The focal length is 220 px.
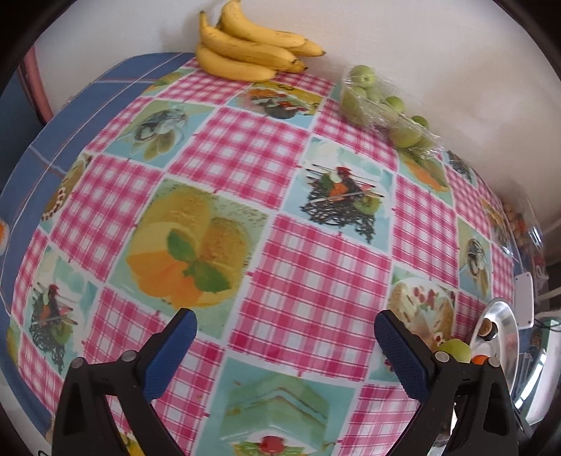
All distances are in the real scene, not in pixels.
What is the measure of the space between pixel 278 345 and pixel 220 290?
64mm

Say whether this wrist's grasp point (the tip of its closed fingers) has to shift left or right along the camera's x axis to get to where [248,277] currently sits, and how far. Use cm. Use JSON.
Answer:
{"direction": "left", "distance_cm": 2.9}

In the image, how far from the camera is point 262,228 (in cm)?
18.8

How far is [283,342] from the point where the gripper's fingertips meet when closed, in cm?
4.9

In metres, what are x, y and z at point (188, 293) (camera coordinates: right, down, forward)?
(-0.076, 0.037, 0.157)

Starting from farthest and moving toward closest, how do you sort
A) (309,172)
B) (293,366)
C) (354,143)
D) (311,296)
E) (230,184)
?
(354,143) > (309,172) > (230,184) > (311,296) > (293,366)

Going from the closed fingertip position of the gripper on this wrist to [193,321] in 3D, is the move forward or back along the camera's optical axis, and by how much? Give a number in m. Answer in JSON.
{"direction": "back", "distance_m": 0.031}

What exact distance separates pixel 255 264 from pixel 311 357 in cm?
8.9

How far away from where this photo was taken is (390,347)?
3.43 inches

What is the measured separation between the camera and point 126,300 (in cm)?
14.3

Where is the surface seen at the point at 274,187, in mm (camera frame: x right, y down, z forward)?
(-10, -59, 205)

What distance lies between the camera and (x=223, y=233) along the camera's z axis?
7.08 inches

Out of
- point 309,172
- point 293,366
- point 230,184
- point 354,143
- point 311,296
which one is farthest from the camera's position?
point 354,143

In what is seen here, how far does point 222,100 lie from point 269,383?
0.33 metres

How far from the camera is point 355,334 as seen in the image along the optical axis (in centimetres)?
17.1

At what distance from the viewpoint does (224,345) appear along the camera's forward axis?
14.9 centimetres

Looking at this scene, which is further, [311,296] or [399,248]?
[399,248]

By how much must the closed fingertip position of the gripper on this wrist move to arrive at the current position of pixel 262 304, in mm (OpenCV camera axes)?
(-17, 11, 35)

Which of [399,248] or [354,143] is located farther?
[354,143]

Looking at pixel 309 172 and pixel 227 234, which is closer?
pixel 227 234

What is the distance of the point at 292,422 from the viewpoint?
0.13m

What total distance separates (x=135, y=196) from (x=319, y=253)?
0.622 feet

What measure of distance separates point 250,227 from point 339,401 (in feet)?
0.57

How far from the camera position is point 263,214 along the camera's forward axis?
7.59 inches

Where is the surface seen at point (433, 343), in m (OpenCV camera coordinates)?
(0.166, 0.107, 0.180)

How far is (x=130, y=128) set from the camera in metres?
0.20

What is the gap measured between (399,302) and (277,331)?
12.4 cm
